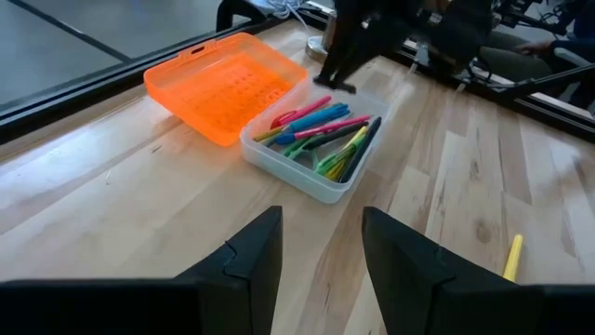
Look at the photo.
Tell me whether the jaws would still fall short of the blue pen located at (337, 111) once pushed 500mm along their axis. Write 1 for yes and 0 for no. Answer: 0
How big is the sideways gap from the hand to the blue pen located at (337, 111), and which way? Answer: right: 44mm
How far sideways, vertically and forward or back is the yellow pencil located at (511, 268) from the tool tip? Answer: right: 211mm; down: 147mm; forward: 162mm
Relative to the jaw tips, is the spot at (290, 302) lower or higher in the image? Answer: lower
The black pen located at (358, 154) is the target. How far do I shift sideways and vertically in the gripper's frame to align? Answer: right: 60mm; down: 52mm
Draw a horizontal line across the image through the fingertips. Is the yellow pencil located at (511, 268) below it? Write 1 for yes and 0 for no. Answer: 1
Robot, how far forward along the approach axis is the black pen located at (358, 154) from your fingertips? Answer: around 252mm
